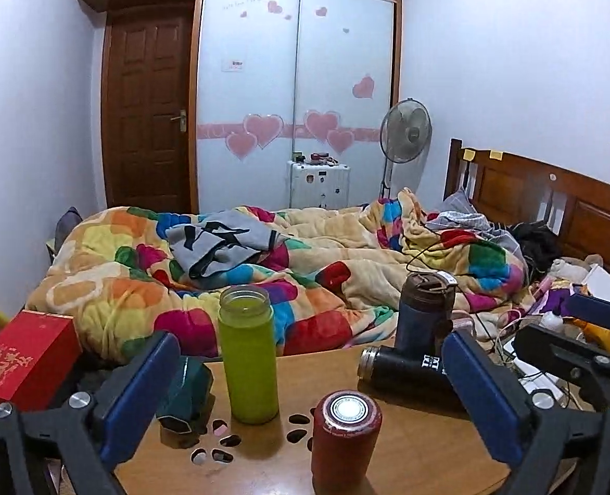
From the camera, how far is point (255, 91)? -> 2.06 m
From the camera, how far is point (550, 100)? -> 1.00 m
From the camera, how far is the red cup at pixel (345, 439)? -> 0.23 m
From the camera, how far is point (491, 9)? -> 1.17 m
